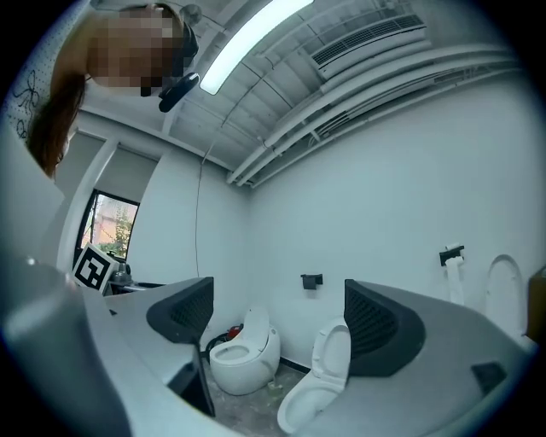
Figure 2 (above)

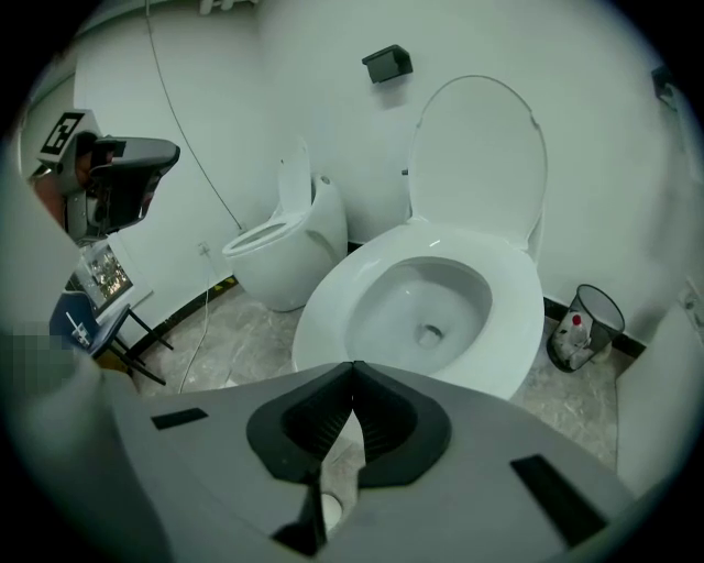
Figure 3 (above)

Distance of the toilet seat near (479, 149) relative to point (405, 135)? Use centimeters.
47 centimeters
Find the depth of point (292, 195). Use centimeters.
80 centimeters
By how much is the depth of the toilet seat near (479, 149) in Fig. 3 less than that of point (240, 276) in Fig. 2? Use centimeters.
146 centimeters
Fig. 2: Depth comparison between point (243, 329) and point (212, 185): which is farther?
point (212, 185)
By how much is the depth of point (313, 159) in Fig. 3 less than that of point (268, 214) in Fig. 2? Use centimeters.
81 centimeters
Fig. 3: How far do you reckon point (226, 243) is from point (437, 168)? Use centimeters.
143 centimeters
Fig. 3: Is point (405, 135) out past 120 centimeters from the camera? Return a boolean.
false
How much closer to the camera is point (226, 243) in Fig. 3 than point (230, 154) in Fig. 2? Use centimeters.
82 centimeters
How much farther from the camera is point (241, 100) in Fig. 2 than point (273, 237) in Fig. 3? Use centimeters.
52 centimeters
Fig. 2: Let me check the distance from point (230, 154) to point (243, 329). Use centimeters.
239 centimeters
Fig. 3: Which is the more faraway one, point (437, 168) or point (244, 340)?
point (244, 340)
